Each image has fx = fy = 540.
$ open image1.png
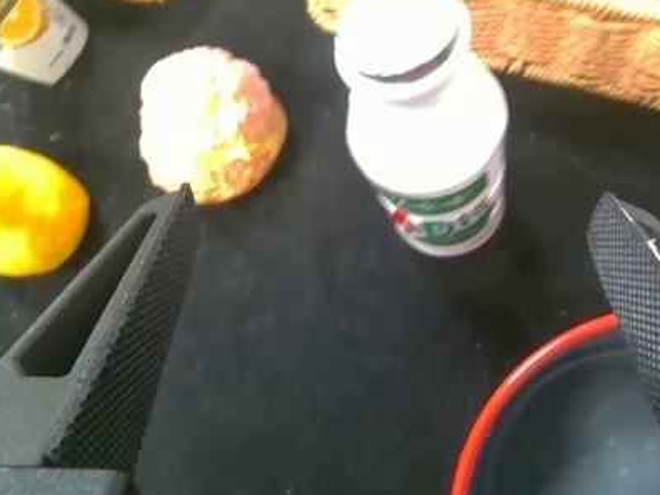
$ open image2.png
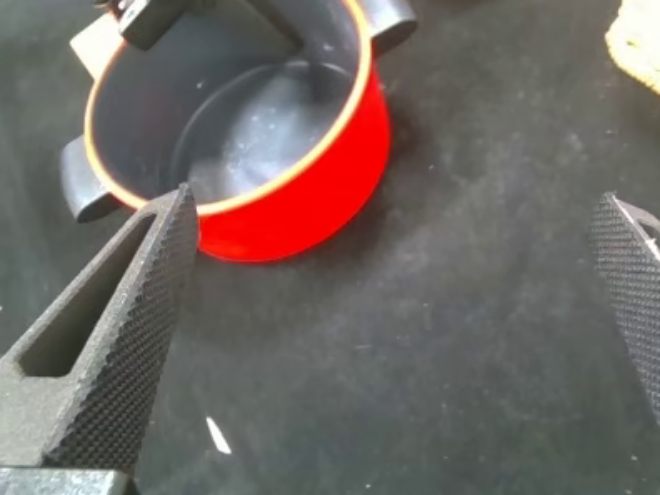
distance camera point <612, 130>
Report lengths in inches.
approximately 10.2 inches

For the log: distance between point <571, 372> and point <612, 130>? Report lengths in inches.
approximately 4.8 inches

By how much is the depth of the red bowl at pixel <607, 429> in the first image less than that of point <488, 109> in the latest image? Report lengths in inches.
2.7 inches

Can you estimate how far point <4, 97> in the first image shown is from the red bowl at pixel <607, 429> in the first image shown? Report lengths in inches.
approximately 15.9 inches

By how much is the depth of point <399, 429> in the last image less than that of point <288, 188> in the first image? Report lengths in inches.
2.1 inches

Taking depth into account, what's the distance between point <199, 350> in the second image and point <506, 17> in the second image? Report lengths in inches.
approximately 9.9 inches

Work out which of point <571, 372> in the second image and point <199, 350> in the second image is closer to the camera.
point <571, 372> in the second image

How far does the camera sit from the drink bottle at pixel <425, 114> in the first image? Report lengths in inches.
approximately 5.6 inches

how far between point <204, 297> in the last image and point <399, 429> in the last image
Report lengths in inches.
approximately 4.8 inches

